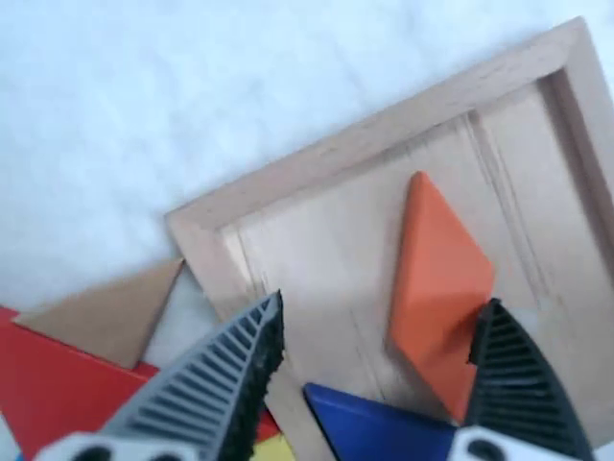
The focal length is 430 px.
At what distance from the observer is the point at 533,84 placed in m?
0.121

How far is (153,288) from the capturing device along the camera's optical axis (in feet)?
0.397

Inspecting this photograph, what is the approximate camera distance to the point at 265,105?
0.392ft

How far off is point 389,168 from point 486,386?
0.202 feet

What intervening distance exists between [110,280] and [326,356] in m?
0.067

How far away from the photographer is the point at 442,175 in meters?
0.125

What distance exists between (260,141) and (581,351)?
0.119 m

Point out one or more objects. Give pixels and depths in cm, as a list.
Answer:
- tan triangle [106,311]: 12.1 cm
- blue triangle [369,423]: 13.1 cm
- tray floor [317,250]: 12.7 cm

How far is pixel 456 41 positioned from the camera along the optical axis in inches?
4.68

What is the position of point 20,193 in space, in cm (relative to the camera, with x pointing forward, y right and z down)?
(12.1, -7.9, -1.1)

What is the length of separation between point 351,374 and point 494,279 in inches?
2.06

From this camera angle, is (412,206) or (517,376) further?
(412,206)

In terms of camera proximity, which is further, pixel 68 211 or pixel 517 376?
pixel 68 211

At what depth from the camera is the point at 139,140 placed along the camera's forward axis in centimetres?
12.0

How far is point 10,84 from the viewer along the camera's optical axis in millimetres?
116

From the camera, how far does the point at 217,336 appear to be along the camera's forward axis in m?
0.102

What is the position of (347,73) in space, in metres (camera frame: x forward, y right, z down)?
(0.119, 0.011, -0.043)
